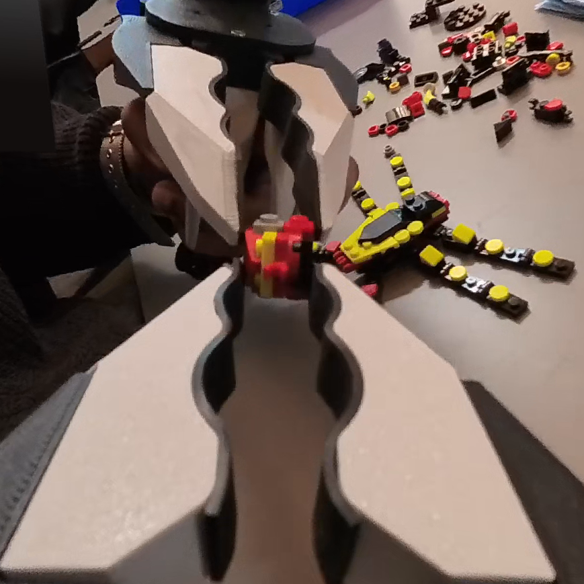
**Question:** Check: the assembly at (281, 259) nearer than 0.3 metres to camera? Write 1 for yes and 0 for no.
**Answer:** 1

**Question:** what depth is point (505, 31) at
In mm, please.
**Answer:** 397 millimetres.

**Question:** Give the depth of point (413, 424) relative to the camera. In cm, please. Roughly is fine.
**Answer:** 8 centimetres.

